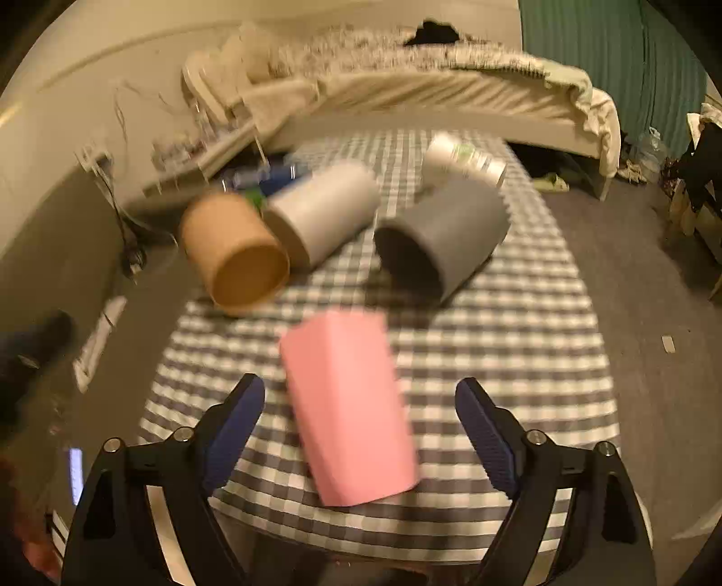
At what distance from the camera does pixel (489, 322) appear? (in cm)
19.5 cm
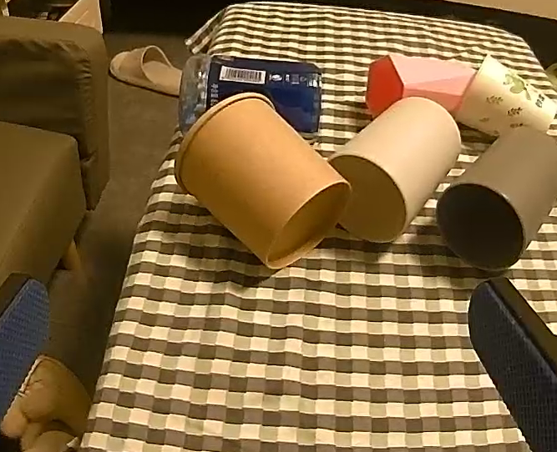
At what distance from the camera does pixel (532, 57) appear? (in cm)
56.4 cm
